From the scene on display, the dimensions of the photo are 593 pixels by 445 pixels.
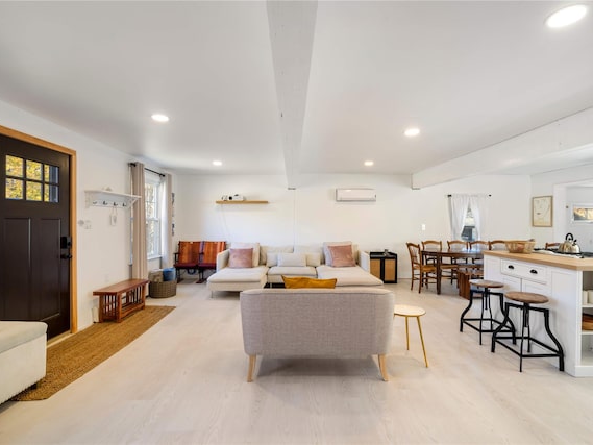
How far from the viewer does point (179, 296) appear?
16.4ft

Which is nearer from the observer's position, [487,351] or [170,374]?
[170,374]

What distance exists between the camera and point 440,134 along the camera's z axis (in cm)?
339

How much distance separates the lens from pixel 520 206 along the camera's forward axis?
645 centimetres

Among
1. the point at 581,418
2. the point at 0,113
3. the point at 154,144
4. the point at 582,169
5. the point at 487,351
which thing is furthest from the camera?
the point at 582,169

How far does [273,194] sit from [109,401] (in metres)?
4.86

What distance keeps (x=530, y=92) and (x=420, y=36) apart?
137 centimetres

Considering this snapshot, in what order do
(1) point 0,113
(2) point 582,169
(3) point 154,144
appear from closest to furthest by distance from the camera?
(1) point 0,113 → (3) point 154,144 → (2) point 582,169

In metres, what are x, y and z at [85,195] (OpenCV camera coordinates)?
(-2.60, -0.34, 3.44)

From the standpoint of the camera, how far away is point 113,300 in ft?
12.4

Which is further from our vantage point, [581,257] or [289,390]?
[581,257]

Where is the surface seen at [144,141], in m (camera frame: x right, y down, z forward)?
(-1.99, -1.06, 3.64)

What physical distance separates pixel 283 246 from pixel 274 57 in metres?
4.82

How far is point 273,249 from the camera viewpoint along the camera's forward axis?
6.00m

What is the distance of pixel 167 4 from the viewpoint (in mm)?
1324

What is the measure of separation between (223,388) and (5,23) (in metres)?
2.66

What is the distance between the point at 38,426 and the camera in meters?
1.79

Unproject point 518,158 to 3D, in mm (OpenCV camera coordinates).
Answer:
(2686, -771, 3448)

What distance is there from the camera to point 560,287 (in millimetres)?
2553

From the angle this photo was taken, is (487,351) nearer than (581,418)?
No

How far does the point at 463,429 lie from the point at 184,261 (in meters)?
5.56

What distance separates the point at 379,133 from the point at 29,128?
3.67 m

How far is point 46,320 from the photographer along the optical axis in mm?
2928
